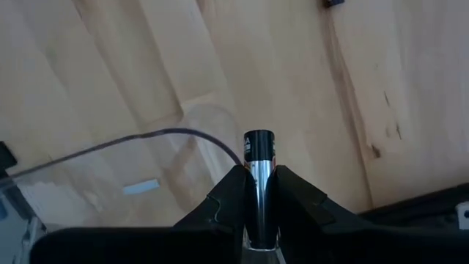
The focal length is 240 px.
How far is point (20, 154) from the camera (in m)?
0.231
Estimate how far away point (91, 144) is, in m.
0.223
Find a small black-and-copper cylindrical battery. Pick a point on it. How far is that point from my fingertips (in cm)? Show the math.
Where the fingertips would meet: pixel (259, 174), depth ≈ 10.9 cm
Small black-and-copper cylindrical battery: pixel (259, 139), depth ≈ 9.2 cm
Forward = object depth - fingertip depth = 9.2 - 10.9 = -1.7 cm
Right of the fingertips ≈ -0.2 cm
Down from the fingertips ≈ -1.6 cm
Distance = √(forward² + right² + down²) = √((-1.7)² + (-0.2)² + (-1.6)²) = 2.3 cm
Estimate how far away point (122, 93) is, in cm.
20.6
